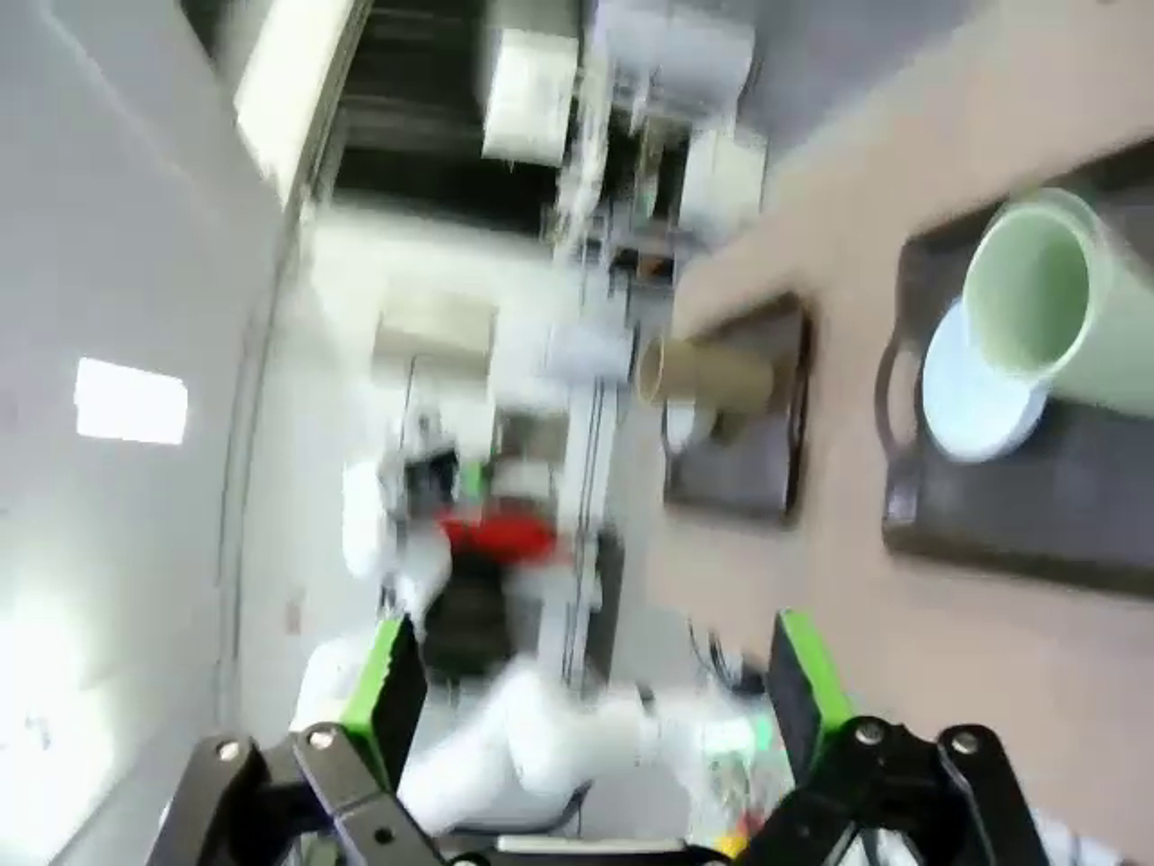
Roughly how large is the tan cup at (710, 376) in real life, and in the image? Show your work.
True size ≈ 17.1 cm
Endpoints: (639, 368), (771, 384)
Apparent size = sqrt((771 - 639)^2 + (384 - 368)^2) = 133 px
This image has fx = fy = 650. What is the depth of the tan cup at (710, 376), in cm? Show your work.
Distance = focal length * true size / apparent size = 650 * 17.1 / 133 = 83.6 cm
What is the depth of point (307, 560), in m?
3.82
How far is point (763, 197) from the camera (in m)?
2.72
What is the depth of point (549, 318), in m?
4.33
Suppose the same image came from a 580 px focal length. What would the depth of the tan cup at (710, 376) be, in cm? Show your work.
Distance = focal length * true size / apparent size = 580 * 17.1 / 133 = 74.6 cm
